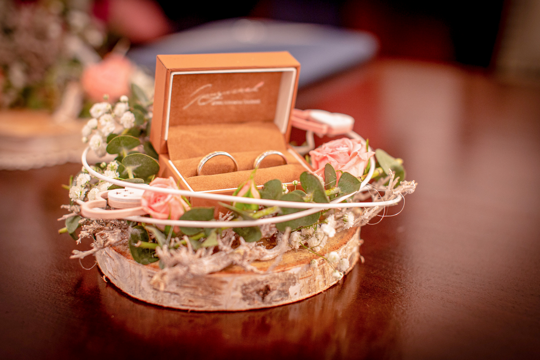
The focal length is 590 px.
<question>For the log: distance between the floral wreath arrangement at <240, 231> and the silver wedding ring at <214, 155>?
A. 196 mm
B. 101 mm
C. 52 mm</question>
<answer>C</answer>
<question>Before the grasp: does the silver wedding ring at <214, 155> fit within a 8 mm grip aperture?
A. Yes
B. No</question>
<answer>B</answer>
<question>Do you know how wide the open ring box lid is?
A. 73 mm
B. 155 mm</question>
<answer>A</answer>
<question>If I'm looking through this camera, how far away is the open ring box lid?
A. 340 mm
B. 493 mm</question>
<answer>A</answer>
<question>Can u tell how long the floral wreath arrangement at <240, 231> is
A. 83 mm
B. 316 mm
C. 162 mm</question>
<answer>C</answer>
